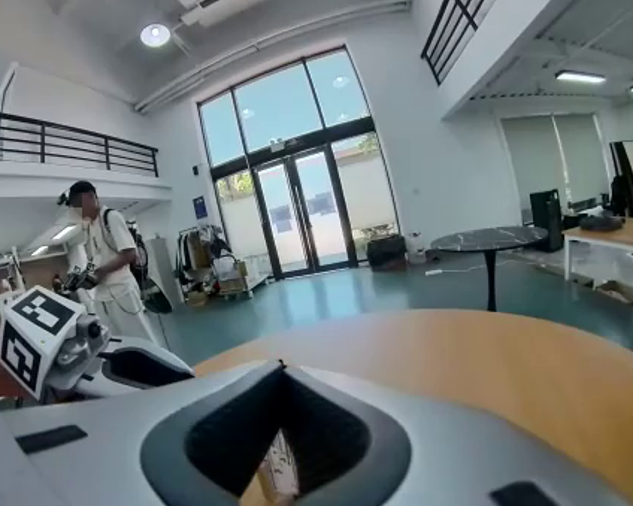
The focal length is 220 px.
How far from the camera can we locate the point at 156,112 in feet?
12.528

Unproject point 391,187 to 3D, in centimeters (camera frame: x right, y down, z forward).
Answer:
(126.6, -108.4, 363.1)

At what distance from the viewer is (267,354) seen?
1.701 ft

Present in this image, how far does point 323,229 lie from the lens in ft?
13.488

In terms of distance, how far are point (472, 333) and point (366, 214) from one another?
3661 millimetres

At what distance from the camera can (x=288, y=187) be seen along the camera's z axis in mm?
4060

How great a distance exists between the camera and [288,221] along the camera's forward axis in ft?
13.704

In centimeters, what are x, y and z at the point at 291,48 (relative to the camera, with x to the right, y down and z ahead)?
(-34.2, -378.2, 328.9)

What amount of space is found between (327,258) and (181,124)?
414.1 centimetres

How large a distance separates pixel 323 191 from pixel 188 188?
8.902ft

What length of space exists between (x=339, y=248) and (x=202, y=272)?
101.69 inches

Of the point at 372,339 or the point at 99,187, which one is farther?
the point at 99,187

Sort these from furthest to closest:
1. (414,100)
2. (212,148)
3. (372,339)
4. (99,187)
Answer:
(212,148) → (414,100) → (99,187) → (372,339)

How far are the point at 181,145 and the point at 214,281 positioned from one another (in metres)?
2.939

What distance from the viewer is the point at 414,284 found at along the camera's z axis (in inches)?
107.26

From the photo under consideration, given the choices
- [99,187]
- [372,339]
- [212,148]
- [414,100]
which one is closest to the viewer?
[372,339]

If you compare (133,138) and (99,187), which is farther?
(133,138)

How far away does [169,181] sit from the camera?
4.047m

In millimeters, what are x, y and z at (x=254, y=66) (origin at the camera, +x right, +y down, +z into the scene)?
(-1072, -3549, 3420)

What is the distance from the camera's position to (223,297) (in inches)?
150.33

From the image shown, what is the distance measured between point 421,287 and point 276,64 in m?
4.604

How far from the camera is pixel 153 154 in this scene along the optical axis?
387.6 cm
